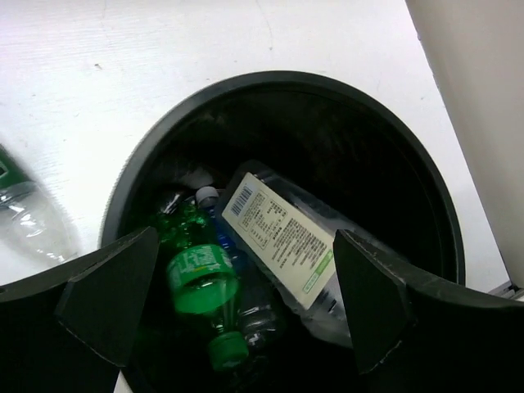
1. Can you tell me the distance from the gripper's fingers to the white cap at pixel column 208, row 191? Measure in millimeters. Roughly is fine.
270
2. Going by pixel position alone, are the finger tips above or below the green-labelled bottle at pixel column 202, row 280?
above
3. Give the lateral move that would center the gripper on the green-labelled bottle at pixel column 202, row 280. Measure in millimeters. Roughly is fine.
42 left
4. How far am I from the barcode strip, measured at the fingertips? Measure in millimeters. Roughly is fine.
186
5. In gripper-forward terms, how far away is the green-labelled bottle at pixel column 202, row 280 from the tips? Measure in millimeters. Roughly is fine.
42
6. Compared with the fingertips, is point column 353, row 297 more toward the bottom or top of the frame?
bottom
